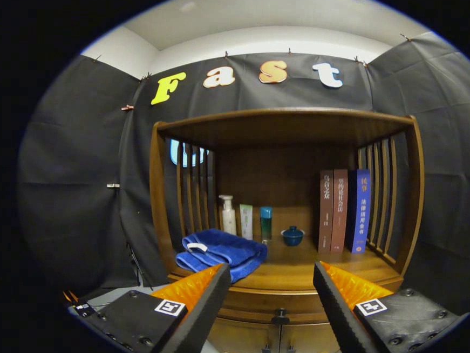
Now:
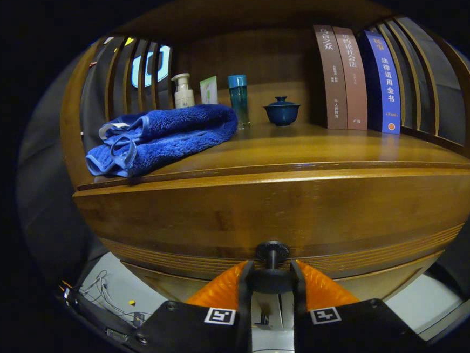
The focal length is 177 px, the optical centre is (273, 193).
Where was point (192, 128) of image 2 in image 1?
[247, 260]
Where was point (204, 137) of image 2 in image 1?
[252, 264]
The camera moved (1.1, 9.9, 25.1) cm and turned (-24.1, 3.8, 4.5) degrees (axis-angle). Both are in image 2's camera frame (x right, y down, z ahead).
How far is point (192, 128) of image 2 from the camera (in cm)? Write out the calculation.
Match in image 1: (247, 260)
Lens distortion: too large to triangulate
Estimated depth ≈ 17.5 cm
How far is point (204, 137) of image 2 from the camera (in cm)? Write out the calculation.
Match in image 1: (252, 264)
Lens distortion: too large to triangulate
Estimated depth ≈ 18.0 cm
